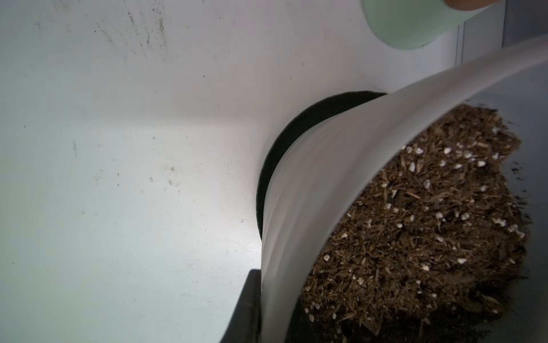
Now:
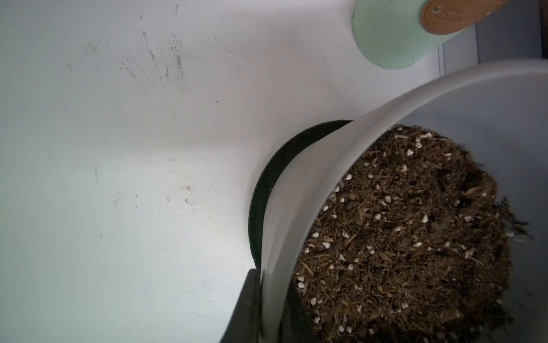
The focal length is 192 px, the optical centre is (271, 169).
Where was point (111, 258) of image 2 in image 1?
[94, 236]
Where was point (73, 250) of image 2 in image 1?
[54, 225]
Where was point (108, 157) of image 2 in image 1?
[87, 132]
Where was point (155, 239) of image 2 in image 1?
[138, 219]
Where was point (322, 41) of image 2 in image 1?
[325, 10]
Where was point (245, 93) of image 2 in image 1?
[235, 68]
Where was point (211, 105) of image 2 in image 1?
[198, 80]
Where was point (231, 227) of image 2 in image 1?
[217, 212]
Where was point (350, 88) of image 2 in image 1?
[353, 68]
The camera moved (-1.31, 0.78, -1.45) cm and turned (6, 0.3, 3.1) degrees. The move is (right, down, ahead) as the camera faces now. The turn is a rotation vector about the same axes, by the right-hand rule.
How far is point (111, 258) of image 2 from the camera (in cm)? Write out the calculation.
In image 1: (94, 236)
Lens distortion: small
Corrected for the turn = (94, 236) rotated by (-6, -0.3, -3.1) degrees = (88, 270)
Parallax in x = 88 − 111 = -23 px
Pixels from centre = 88 − 271 = -183 px
Depth = (focal length × move right − pixels from centre × move ahead) ÷ parallax = (192 × (-1.31) − (-183) × (-1.45)) ÷ (-23) = (-251.52 − 265.35) ÷ (-23) = -516.87 ÷ (-23) = 22.5 cm
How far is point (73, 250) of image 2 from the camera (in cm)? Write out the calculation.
In image 1: (54, 225)
Lens distortion: small
Corrected for the turn = (54, 225) rotated by (-6, -0.3, -3.1) degrees = (47, 260)
Parallax in x = 47 − 73 = -26 px
Pixels from centre = 47 − 271 = -224 px
Depth = (focal length × move right − pixels from centre × move ahead) ÷ parallax = (192 × (-1.31) − (-224) × (-1.45)) ÷ (-26) = (-251.52 − 324.8) ÷ (-26) = -576.32 ÷ (-26) = 22.2 cm
